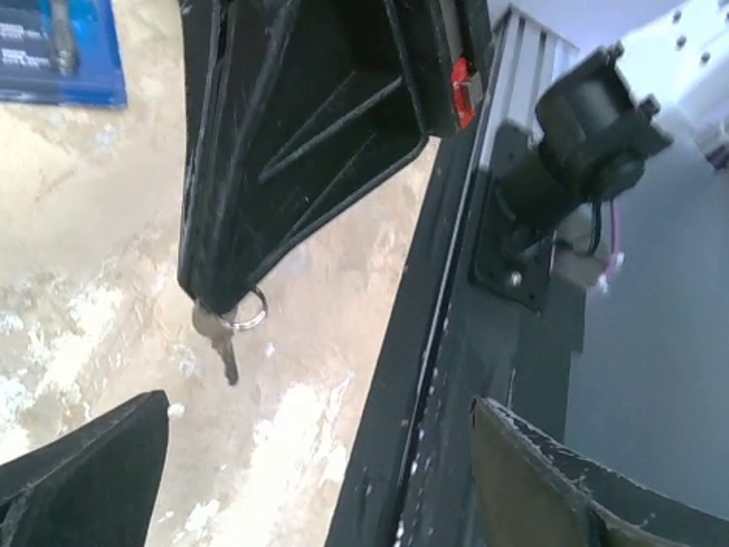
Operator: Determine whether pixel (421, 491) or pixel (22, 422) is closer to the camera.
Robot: Pixel (22, 422)
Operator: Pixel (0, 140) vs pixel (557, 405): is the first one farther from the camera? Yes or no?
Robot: No
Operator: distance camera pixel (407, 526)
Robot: Roughly 358mm
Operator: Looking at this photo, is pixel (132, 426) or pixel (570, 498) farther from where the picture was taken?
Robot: Pixel (132, 426)
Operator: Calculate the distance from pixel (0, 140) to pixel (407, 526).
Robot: Roughly 341mm
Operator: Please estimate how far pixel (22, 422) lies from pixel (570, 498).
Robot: Roughly 297mm
